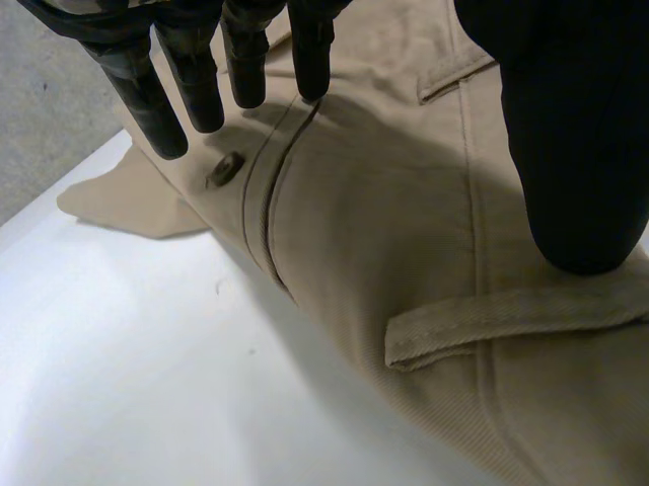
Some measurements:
depth at the white table at (122, 386): 18 centimetres
